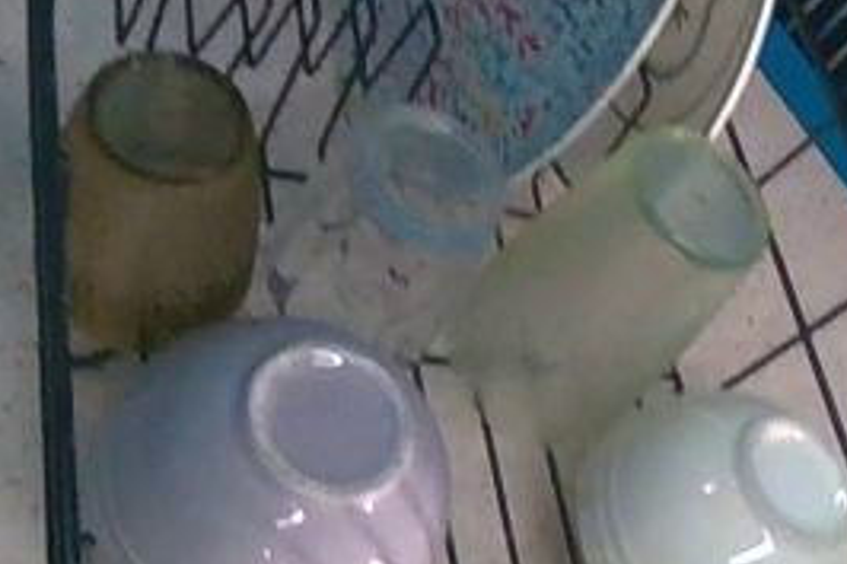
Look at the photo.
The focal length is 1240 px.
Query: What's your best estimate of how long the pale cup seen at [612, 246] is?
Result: The longest visible dimension of the pale cup seen at [612, 246] is 125 millimeters.
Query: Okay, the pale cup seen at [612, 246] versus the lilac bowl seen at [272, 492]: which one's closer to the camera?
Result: Measured from the camera, the closer of the pale cup seen at [612, 246] and the lilac bowl seen at [272, 492] is the lilac bowl.
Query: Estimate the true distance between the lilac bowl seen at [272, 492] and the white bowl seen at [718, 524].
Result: The estimated distance from the white bowl seen at [718, 524] to the lilac bowl seen at [272, 492] is 162 millimeters.
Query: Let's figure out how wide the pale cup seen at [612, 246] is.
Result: Side to side, the width of the pale cup seen at [612, 246] is about 69 millimeters.
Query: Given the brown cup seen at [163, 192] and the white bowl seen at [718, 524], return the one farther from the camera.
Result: When the brown cup seen at [163, 192] and the white bowl seen at [718, 524] are compared by camera distance, the farther is the white bowl.
